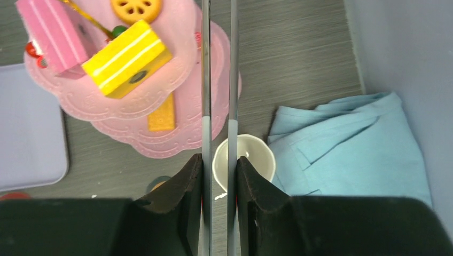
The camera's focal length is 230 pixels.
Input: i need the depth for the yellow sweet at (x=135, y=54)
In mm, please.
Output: approx. 183 mm
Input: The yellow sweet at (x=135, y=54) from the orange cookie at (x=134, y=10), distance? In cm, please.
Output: approx. 4.9 cm
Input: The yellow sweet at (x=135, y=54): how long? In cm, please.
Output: approx. 6.2 cm
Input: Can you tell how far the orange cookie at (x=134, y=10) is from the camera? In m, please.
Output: approx. 0.201 m
